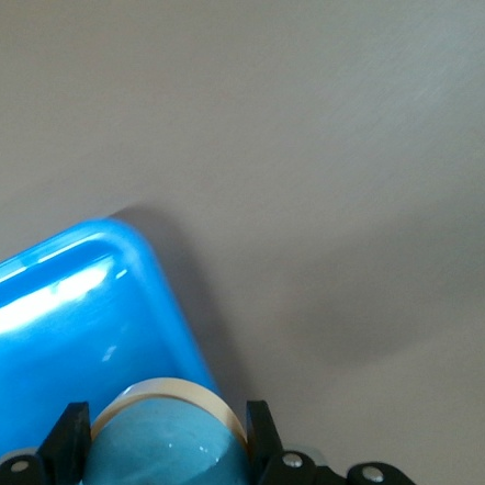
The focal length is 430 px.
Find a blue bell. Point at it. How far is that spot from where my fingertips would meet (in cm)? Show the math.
Where the fingertips would meet: at (166, 419), depth ~ 16.4 cm
Blue bell: at (159, 461), depth ~ 12.1 cm
Ahead = object depth - fingertip depth = 12.1 - 16.4 = -4.3 cm
Right of the fingertips ~ 0.1 cm
Down from the fingertips ~ -0.4 cm
Total distance = sqrt(ahead**2 + right**2 + down**2) = sqrt((-4.3)**2 + 0.1**2 + (-0.4)**2) = 4.3 cm
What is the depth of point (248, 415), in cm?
14.4
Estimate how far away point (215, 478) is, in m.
0.122
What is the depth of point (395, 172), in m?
0.250
